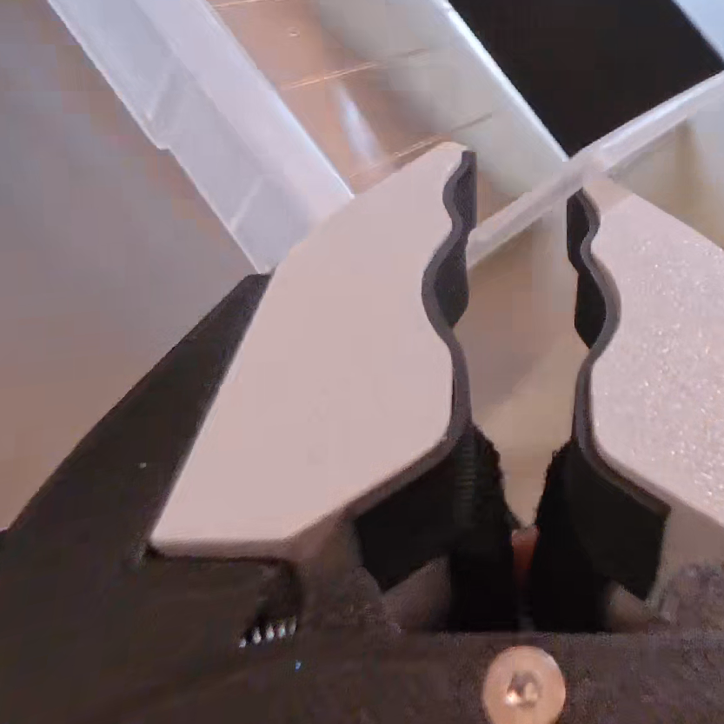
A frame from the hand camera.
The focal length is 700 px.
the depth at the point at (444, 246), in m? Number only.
0.099
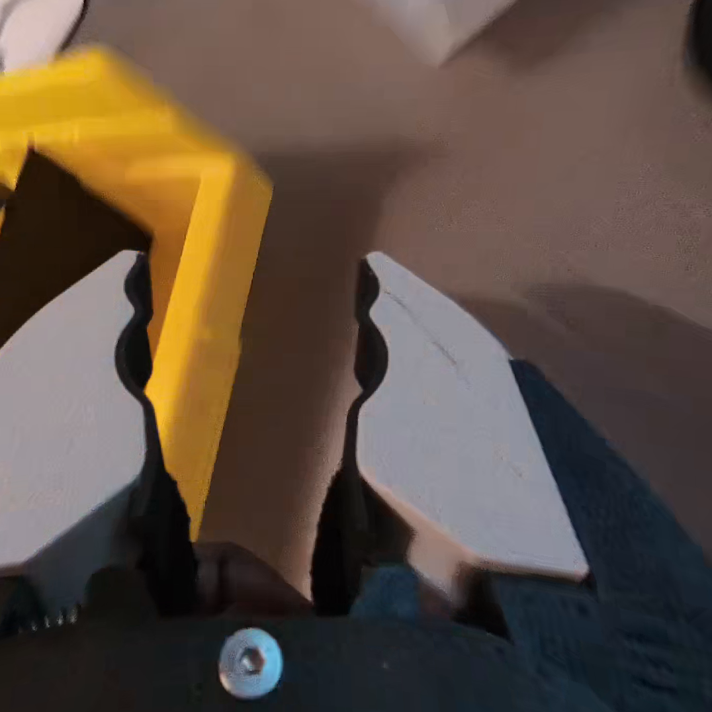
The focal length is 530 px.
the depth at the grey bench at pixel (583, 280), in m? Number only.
0.176
